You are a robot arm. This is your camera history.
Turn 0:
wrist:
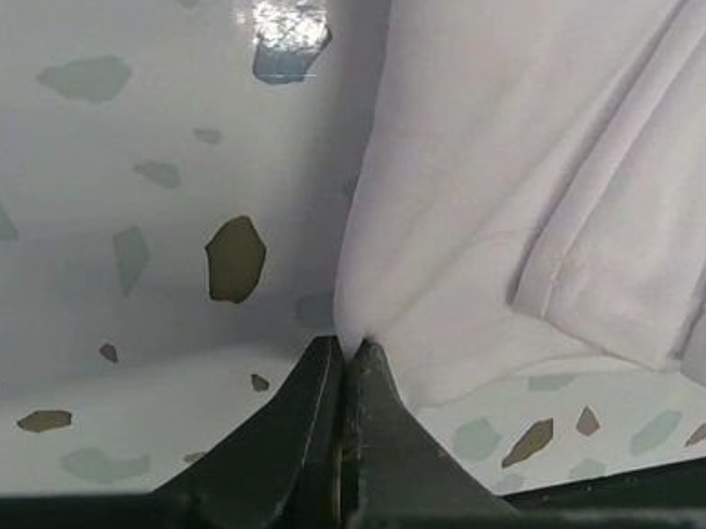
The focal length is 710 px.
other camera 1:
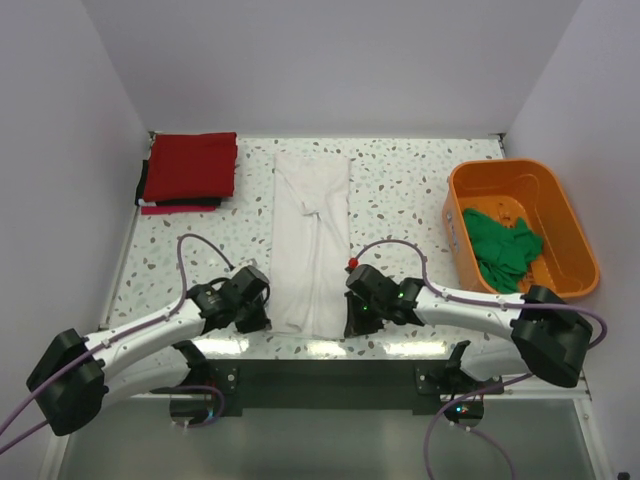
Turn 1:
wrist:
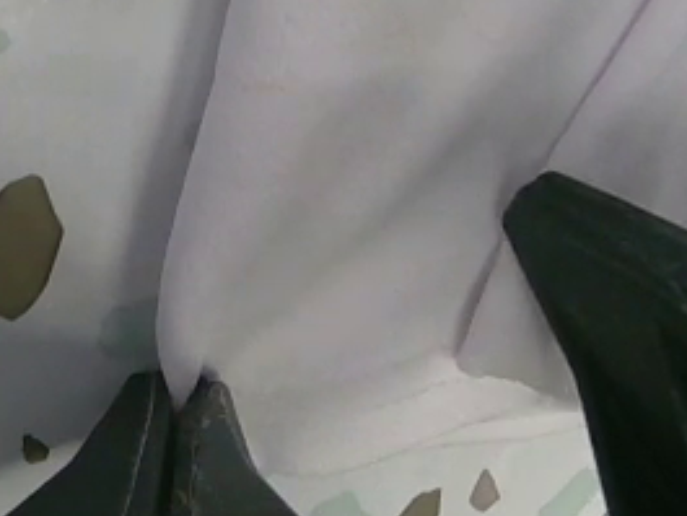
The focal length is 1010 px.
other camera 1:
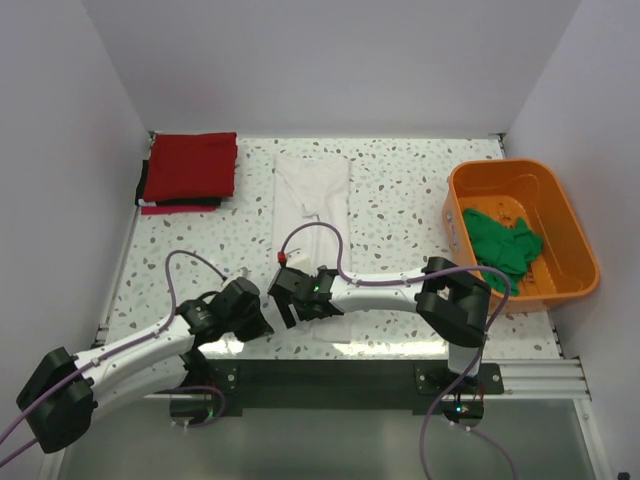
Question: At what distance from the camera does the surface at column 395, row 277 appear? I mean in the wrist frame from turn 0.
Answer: 0.144 metres.

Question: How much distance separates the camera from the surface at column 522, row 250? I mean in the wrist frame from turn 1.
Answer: 0.159 metres.

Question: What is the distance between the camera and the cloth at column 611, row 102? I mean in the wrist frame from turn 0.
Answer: 0.147 metres.

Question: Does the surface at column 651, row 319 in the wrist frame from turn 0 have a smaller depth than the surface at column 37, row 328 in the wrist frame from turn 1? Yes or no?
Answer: No.

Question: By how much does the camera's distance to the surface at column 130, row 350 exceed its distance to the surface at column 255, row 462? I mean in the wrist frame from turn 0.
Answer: 0.065 metres.

